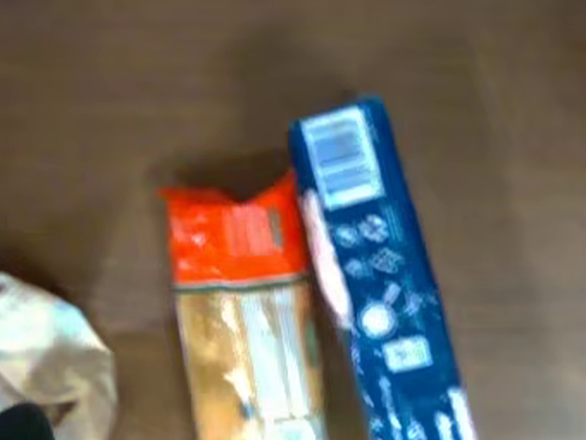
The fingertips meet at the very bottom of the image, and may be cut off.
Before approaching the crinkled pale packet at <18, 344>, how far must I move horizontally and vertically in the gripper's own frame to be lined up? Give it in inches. left by 8.0 inches, down by 5.2 inches
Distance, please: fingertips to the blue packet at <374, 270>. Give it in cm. 19.0 centimetres
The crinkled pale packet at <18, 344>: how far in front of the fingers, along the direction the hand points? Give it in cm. 19.9 centimetres
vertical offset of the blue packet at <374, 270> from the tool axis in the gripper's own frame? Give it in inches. down by 2.7 inches
